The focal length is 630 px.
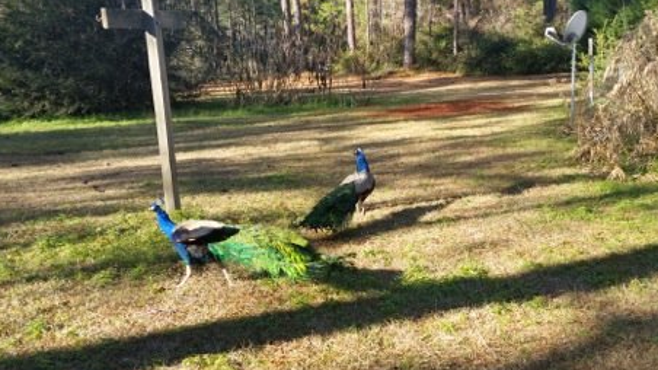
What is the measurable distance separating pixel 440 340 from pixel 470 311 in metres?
0.44

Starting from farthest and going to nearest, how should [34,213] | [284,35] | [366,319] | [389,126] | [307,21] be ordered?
[307,21] → [284,35] → [389,126] → [34,213] → [366,319]

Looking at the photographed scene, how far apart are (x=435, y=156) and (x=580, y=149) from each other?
2.09 m

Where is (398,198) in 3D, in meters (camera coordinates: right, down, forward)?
(0.76, 0.15, 6.95)

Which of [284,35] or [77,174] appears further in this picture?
[284,35]

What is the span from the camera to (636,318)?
3.68 meters

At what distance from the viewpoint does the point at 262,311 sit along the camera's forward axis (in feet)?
13.7

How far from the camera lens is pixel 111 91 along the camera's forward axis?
18.1m

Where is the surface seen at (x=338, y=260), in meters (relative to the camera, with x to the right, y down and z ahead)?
(0.07, 0.50, 4.25)

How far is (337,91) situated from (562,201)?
15143 mm

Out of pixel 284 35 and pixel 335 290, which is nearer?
pixel 335 290

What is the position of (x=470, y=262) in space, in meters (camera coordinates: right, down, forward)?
(1.09, 0.60, 4.79)

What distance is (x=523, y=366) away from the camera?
3236 mm

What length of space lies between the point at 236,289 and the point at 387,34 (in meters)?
30.2

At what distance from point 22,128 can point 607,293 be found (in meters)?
15.2

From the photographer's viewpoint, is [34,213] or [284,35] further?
[284,35]

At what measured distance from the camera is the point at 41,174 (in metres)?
9.37

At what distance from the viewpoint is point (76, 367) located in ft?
11.6

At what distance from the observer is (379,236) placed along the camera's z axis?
18.5ft

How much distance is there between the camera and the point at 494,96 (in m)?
17.7

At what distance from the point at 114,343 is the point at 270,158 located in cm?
627

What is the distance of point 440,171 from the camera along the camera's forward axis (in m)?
8.24

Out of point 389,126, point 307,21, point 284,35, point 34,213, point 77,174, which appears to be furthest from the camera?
point 307,21
